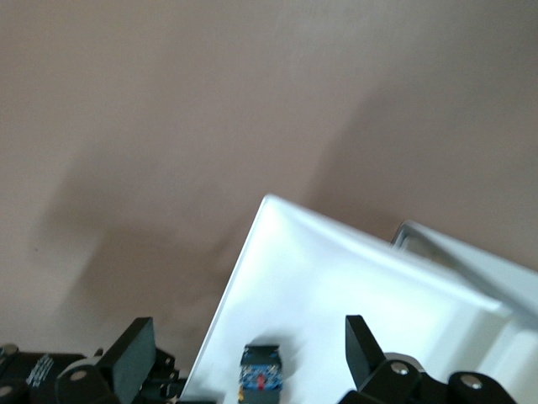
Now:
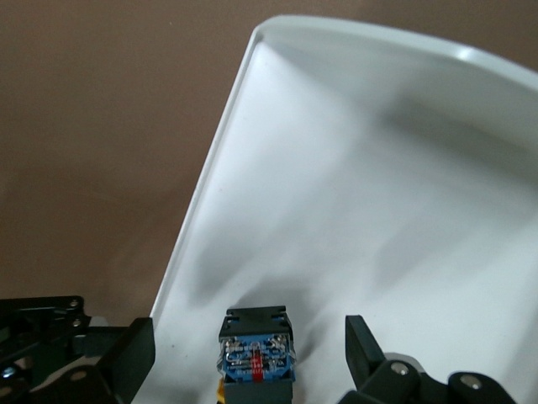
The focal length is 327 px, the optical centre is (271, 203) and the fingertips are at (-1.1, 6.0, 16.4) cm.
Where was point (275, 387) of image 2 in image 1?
[270, 394]
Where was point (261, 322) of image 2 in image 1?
[264, 357]
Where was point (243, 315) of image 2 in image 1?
[254, 350]
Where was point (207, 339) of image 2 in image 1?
[232, 365]
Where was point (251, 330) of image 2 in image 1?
[258, 361]
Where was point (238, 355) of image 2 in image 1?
[250, 375]
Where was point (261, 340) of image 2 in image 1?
[263, 368]
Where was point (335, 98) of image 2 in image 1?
[310, 233]
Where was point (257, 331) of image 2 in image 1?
[261, 362]
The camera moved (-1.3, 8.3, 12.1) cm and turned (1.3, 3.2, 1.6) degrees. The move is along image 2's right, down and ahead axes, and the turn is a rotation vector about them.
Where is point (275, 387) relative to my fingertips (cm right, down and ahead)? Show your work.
In image 1: (270, 394)
Lens distortion: small
Without the rotation = (270, 394) rotated by (-1.3, -3.2, -1.6) degrees = (257, 405)
Parallax in x = 257 - 275 = -18 px
Pixels from centre = 257 - 271 = -14 px
Depth = (focal length × move right - pixels from centre × move ahead) / parallax = (327 × (-1.3) - (-14) × 12.1) / (-18) = (-425.1 - (-169.4)) / (-18) = -255.7 / (-18) = 14.2 cm
Right of the camera = (x - centre x) × depth / focal length = (275 - 271) × 14.2 / 327 = 0.2 cm
Down from the camera = (y - centre y) × depth / focal length = (387 - 203) × 14.2 / 327 = 8.0 cm
From the fingertips = (right, down, depth) - fingertips = (0.2, 8.0, 14.2) - (-1.1, 6.0, 16.4) = (1.3, 2.0, -2.2) cm
Would closing now pinch that exact spot? no
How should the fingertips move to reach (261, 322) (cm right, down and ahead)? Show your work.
In image 1: (264, 357)
Lens distortion: small
Without the rotation = (264, 357) rotated by (-1.3, -3.2, -1.6) degrees = (250, 367)
Parallax in y = 367 - 322 = 45 px
Pixels from centre = 367 - 203 = 164 px
Depth = (focal length × move down - pixels from centre × move ahead) / parallax = (327 × 8.3 - 164 × 12.1) / 45 = (2714.1 - 1984.4) / 45 = 729.7 / 45 = 16.2 cm
Right of the camera = (x - centre x) × depth / focal length = (261 - 271) × 16.2 / 327 = -0.5 cm
Down from the camera = (y - centre y) × depth / focal length = (322 - 203) × 16.2 / 327 = 5.9 cm
From the fingertips = (right, down, depth) - fingertips = (-0.5, 5.9, 16.2) - (-1.1, 6.0, 16.4) = (0.6, -0.1, -0.2) cm
Would closing now pinch that exact spot? yes
